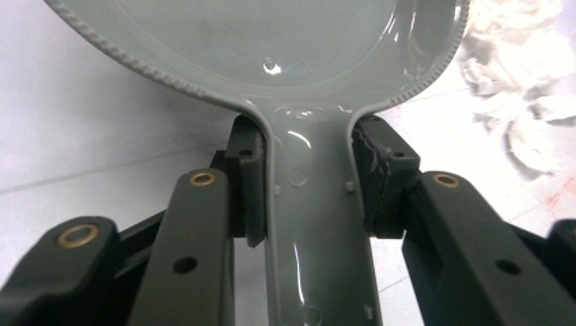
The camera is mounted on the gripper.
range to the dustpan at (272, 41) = 112 mm
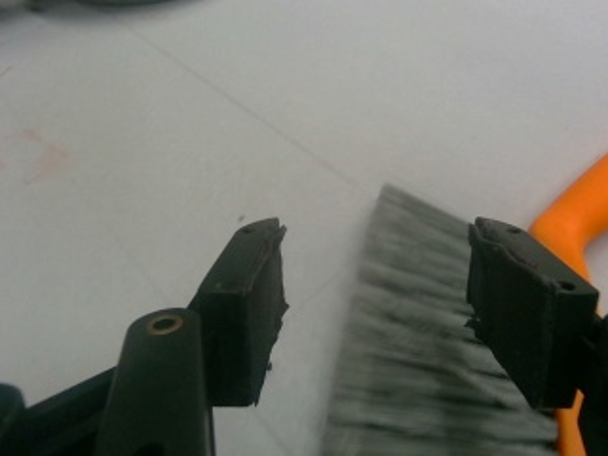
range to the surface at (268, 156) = 206 mm
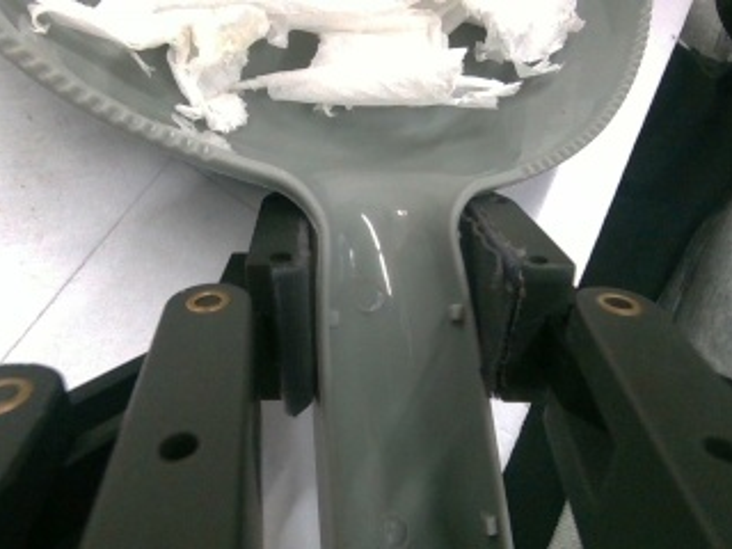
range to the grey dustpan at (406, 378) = 85 mm
